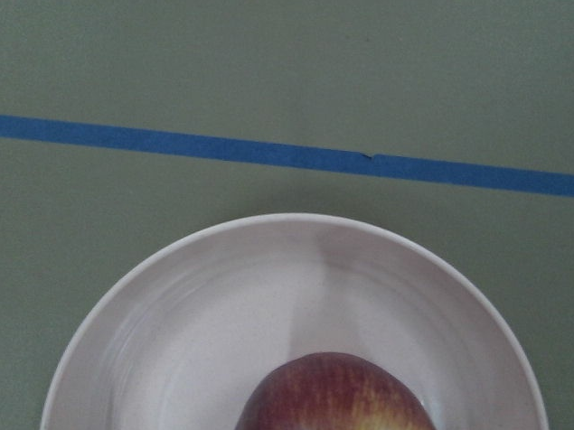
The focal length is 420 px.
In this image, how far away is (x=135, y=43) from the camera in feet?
0.61

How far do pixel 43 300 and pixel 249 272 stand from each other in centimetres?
9.6

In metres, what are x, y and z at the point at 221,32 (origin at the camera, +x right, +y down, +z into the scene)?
(-0.029, -0.081, 0.186)

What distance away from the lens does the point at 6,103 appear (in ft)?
0.62

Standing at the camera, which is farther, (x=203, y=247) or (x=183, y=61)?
(x=183, y=61)

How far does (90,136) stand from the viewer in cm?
18.8

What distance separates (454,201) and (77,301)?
0.573 ft

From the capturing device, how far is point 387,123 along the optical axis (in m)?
0.19

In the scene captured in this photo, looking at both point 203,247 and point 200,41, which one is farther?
point 200,41

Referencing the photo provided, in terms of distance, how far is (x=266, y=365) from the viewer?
18.3 cm

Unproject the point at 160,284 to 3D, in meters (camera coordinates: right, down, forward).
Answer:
(-0.051, 0.028, 0.169)

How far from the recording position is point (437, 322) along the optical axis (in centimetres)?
17.7

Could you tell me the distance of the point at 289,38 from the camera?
0.19 m

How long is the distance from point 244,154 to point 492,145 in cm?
11.0

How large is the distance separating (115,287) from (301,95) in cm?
11.1

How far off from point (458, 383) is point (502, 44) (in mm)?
149

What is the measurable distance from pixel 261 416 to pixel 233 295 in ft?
0.18

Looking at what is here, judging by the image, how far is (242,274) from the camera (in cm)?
17.9

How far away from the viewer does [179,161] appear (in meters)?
0.19

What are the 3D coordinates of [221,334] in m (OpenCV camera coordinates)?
(-0.029, 0.052, 0.183)
